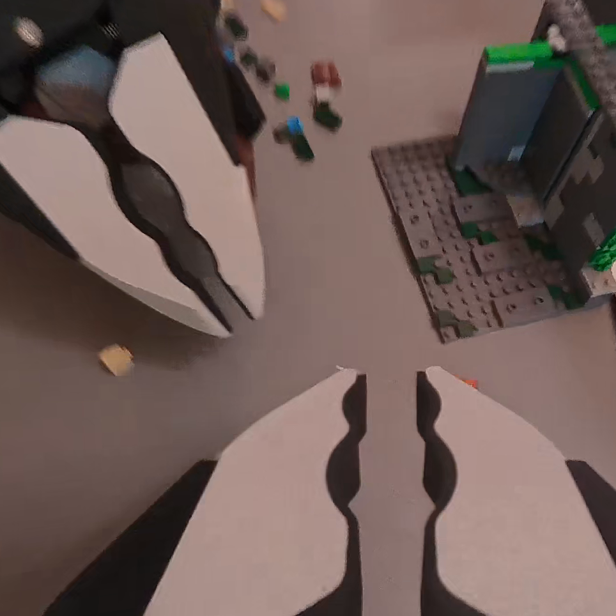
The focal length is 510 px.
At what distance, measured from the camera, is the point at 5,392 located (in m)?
0.255

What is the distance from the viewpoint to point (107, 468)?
0.234 m

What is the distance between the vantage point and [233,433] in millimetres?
240

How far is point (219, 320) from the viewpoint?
0.213 m

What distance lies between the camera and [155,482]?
0.230 m

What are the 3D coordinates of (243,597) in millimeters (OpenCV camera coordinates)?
(-9, 40, 66)

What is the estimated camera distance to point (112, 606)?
6.7cm

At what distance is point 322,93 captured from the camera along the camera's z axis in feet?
1.094

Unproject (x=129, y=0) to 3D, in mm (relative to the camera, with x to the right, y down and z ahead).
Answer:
(-48, -84, 183)

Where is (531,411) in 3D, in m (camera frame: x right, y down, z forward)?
(0.113, 0.054, 0.239)

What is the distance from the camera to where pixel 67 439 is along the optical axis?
0.242 m

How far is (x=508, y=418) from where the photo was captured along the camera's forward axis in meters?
0.098
